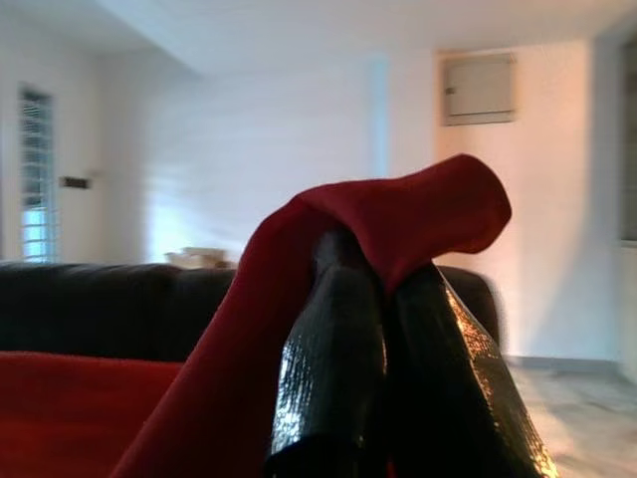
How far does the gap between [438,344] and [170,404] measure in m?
0.055

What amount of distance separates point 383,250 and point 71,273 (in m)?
1.017

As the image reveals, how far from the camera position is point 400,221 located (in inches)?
2.98

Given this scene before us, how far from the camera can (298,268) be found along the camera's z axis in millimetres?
94

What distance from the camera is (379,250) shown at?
71 mm

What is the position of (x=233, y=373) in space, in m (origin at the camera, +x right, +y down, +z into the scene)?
(-0.018, 0.029, 0.081)

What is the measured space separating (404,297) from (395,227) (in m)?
0.015

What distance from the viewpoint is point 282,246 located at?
97 millimetres

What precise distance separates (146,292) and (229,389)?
850 mm

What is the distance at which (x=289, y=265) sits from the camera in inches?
3.71

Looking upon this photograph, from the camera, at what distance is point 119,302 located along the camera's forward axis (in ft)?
2.775

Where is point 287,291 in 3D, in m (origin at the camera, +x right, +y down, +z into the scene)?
(-0.008, 0.013, 0.092)

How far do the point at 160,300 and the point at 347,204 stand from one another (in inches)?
33.06

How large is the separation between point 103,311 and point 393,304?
0.929 m

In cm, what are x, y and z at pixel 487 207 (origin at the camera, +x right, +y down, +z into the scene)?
(3.5, -0.5, 8.4)

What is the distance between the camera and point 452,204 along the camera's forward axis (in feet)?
0.266

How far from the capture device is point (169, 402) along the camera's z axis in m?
0.081

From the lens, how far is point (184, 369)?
3.40 inches
